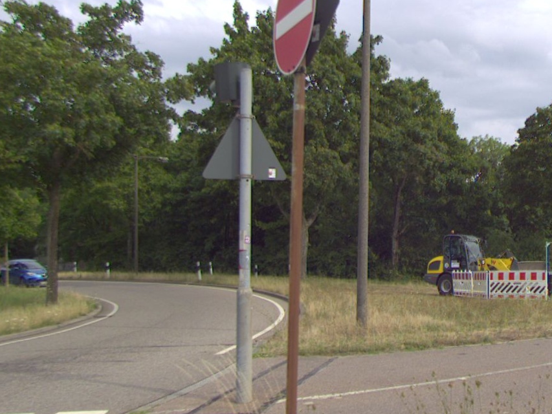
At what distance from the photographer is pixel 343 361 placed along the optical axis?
339 inches

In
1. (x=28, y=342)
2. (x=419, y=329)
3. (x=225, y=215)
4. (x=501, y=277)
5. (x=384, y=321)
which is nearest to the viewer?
(x=419, y=329)

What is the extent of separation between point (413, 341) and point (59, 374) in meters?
5.06

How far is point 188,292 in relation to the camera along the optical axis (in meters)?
28.5

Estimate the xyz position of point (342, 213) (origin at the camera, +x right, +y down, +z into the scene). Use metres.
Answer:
(5.68, 0.52, 53.84)

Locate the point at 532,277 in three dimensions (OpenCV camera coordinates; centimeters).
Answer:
(856, 224, 2033)

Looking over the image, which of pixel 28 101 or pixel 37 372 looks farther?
pixel 28 101

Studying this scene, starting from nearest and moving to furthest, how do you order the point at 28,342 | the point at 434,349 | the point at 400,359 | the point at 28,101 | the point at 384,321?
the point at 400,359 < the point at 434,349 < the point at 384,321 < the point at 28,342 < the point at 28,101

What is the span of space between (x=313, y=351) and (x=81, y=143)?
13.1 meters

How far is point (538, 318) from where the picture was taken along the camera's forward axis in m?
13.0

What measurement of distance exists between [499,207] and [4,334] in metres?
47.2

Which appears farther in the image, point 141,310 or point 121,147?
point 121,147

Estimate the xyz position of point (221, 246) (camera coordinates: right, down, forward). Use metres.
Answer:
(-4.47, 3.28, 56.68)

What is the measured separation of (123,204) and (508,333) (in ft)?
151

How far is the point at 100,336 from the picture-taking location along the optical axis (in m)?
13.5

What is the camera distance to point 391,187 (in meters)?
45.9

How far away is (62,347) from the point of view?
11.8m

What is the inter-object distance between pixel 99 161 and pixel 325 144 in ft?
38.0

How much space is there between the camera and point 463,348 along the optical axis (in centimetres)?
938

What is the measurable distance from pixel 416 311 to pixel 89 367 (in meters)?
8.17

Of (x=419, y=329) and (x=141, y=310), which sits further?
(x=141, y=310)

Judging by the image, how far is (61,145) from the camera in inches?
913

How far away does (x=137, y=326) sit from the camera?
51.4ft
